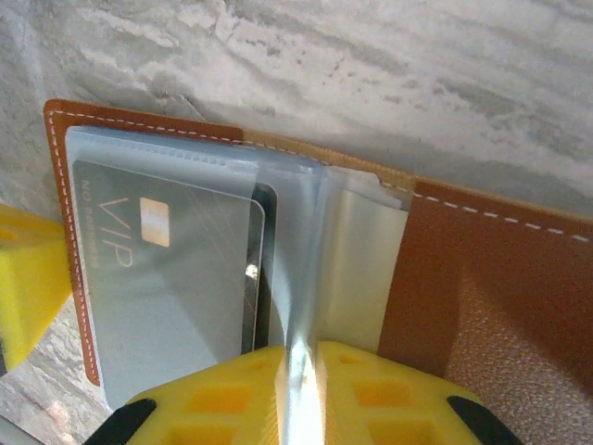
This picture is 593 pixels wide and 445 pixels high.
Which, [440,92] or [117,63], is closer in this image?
[440,92]

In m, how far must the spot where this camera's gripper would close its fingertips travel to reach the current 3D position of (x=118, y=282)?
0.055

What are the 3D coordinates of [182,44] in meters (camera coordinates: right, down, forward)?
(-0.028, -0.043, 0.086)

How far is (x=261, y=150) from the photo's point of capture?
0.081 meters

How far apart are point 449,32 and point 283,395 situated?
3.47 inches

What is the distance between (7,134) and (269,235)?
113mm

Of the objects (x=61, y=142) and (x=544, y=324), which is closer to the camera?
(x=544, y=324)

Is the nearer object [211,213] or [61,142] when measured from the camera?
[211,213]

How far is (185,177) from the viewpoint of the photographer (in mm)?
80

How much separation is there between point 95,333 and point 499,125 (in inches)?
4.83

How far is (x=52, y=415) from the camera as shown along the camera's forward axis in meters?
0.188

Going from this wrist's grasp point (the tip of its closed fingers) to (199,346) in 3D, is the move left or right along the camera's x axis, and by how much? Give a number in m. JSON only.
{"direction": "left", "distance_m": 0.027}

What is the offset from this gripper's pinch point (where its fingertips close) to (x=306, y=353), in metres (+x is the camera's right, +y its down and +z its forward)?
(0.001, -0.003, -0.004)

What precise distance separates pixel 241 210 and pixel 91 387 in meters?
0.139

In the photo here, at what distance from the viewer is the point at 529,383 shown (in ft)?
0.231

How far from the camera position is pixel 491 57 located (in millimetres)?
62

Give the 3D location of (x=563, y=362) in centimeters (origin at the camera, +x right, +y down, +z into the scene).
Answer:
(5.0, 2.6, 6.7)

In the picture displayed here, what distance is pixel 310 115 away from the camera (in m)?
0.079

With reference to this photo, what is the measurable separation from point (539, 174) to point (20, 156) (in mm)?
156

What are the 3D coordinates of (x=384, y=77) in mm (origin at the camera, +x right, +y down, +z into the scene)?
(17, -28, 70)

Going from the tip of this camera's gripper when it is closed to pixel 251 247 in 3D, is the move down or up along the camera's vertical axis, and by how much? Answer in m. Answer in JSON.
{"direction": "up", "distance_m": 0.030}

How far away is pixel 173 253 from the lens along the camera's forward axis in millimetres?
88

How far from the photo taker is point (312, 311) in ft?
0.281

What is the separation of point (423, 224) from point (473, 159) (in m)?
0.015

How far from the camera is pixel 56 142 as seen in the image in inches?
3.98
